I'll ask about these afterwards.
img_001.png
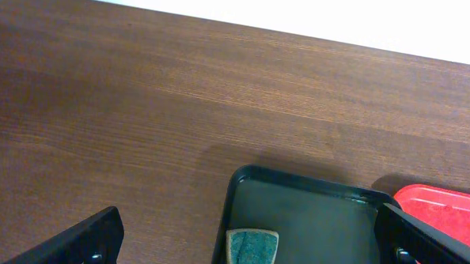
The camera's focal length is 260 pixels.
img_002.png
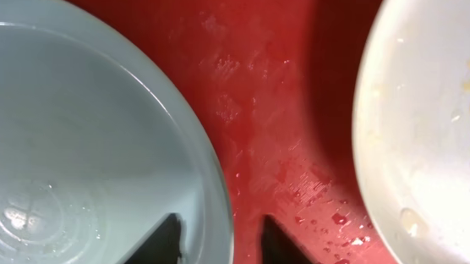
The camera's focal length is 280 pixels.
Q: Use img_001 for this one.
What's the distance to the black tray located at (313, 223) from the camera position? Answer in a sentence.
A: The depth is 295 mm.
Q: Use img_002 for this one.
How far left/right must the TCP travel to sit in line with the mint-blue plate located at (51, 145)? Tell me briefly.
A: 70 mm left, approximately.
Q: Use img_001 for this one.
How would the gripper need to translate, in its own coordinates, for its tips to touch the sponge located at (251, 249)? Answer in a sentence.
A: You'd move 2 mm right, 151 mm down and 107 mm forward.
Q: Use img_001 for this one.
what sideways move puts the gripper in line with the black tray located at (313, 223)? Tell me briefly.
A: Roughly 73 mm right for the black tray located at (313, 223).
